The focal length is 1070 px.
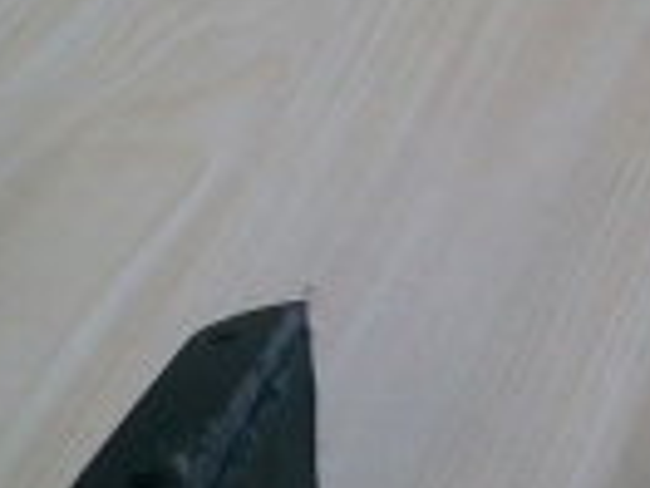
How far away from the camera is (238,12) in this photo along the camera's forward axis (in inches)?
9.65

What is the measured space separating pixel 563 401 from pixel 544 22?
97mm

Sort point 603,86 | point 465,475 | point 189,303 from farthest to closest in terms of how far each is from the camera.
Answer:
point 603,86, point 189,303, point 465,475

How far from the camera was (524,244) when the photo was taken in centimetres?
19.5

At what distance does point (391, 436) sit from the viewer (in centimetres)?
17.2

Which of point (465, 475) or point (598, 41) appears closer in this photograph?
point (465, 475)

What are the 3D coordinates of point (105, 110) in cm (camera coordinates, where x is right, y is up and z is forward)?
(-4.3, 2.6, 22.8)

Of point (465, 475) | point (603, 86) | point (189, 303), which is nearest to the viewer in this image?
point (465, 475)

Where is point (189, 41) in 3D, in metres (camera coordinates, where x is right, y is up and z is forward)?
(-0.028, 0.043, 0.240)

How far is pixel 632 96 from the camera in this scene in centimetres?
21.6

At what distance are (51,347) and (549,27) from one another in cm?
12.2

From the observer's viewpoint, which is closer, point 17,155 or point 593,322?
point 593,322

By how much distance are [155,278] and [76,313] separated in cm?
1.5

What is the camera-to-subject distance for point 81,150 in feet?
0.729

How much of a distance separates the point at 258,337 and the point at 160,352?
98 mm

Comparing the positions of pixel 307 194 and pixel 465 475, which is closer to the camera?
pixel 465 475

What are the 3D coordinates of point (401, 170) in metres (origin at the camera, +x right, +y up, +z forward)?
(0.015, 0.014, 0.209)

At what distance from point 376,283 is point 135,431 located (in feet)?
0.378

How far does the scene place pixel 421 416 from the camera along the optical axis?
0.571 ft

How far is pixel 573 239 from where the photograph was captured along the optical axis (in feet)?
0.636

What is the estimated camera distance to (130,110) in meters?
0.228

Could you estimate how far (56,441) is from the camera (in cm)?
18.0

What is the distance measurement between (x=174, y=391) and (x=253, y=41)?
0.163m
